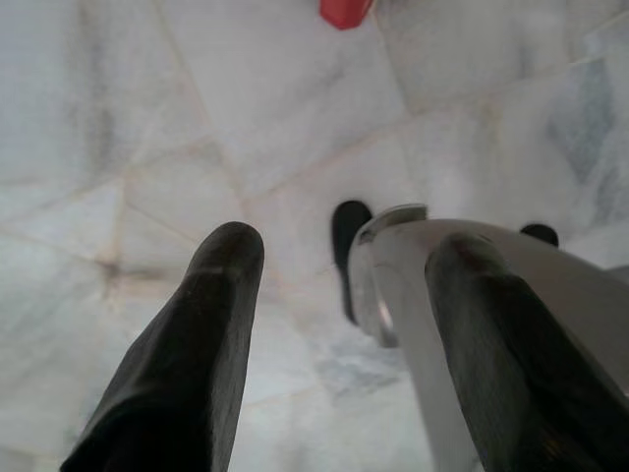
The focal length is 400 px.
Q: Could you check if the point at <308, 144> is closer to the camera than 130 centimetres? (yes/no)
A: yes
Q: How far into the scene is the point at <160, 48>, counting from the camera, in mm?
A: 582 millimetres
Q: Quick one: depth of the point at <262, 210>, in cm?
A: 61.5 centimetres
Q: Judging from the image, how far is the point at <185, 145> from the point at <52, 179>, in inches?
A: 8.1 inches
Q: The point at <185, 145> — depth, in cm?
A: 59.9 centimetres
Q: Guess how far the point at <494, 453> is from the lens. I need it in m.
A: 0.068 metres
